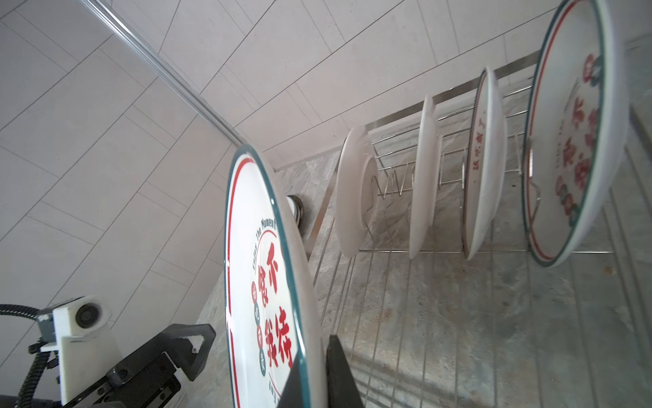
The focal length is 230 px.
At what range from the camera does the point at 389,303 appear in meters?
0.332

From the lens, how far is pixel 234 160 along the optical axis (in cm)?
15.8

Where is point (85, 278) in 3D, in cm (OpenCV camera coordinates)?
(-55.8, 13.2, 55.9)

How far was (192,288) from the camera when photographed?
2.361ft

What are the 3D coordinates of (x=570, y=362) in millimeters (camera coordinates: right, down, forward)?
(228, 117, 202)

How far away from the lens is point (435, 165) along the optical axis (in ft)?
0.767

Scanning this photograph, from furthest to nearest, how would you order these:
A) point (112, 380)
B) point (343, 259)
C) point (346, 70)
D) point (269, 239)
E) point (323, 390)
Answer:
1. point (346, 70)
2. point (343, 259)
3. point (112, 380)
4. point (269, 239)
5. point (323, 390)

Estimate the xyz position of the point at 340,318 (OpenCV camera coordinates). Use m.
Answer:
(0.042, 0.148, 0.371)

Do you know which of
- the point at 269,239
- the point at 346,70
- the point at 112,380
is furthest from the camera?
the point at 346,70

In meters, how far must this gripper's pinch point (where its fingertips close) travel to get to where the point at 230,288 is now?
0.144

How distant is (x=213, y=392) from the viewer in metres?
0.466

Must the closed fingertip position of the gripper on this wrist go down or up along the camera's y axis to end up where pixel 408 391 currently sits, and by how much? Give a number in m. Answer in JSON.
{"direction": "down", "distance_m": 0.136}

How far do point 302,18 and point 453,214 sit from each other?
45.0cm

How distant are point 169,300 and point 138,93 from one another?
22.25 inches

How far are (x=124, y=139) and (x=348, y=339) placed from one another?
2.427ft

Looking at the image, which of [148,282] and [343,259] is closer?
[343,259]

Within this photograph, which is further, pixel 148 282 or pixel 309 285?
pixel 148 282

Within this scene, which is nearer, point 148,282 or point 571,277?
point 571,277

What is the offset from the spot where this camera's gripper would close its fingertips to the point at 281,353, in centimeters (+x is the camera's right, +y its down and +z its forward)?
(-1.7, 1.9, 3.4)

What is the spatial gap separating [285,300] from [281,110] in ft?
2.130

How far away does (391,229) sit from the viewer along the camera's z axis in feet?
1.299

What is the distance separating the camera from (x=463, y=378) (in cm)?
24.1

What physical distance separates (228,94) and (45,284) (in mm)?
623

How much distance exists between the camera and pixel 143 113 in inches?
25.92

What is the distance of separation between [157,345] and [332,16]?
568 millimetres

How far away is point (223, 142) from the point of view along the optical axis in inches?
31.97

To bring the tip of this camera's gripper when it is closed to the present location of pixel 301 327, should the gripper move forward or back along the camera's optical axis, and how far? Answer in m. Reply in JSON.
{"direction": "back", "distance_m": 0.028}
